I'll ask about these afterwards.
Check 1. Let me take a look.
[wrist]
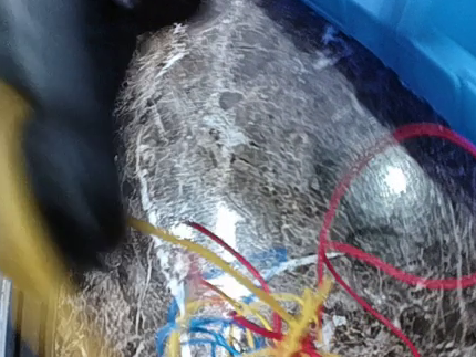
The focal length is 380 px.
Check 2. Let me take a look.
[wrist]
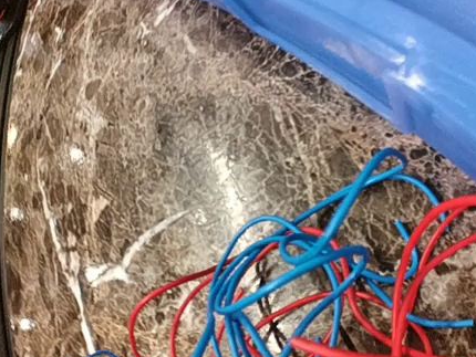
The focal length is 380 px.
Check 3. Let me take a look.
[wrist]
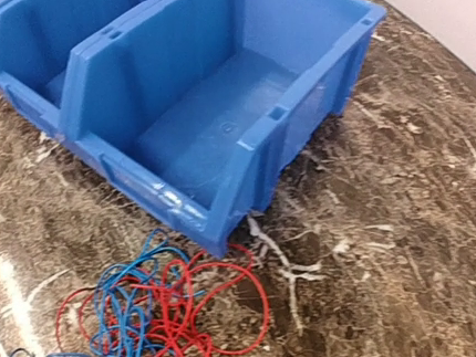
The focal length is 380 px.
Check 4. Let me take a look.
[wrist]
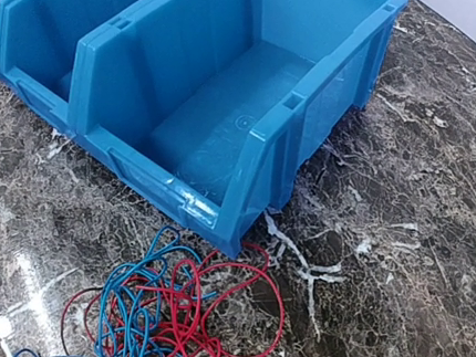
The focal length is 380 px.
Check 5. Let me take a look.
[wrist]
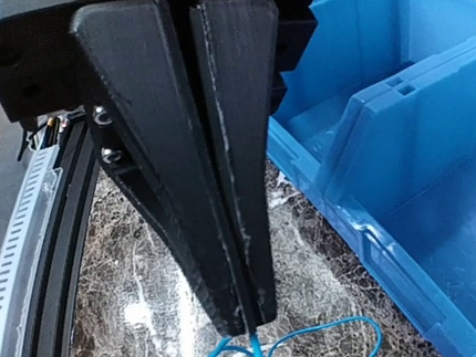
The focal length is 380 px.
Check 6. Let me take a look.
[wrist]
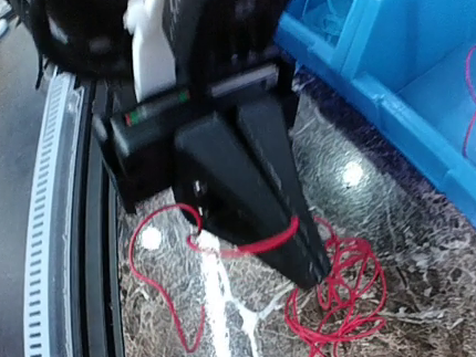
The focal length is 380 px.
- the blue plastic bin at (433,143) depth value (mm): 222
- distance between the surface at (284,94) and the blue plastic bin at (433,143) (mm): 108
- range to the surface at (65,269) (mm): 334
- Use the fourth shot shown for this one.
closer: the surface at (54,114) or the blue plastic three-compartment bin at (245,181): blue plastic three-compartment bin at (245,181)
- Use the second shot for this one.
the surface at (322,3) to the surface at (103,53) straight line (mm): 196
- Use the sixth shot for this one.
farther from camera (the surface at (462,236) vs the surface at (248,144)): surface at (462,236)
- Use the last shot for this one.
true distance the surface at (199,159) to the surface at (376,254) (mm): 170
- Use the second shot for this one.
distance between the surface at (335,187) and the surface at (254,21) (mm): 64
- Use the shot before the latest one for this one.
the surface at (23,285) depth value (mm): 332
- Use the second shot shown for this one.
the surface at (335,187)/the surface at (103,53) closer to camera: surface at (335,187)
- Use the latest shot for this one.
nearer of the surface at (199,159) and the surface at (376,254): surface at (199,159)
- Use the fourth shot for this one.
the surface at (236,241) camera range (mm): 228
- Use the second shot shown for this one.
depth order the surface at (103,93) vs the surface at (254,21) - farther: surface at (103,93)
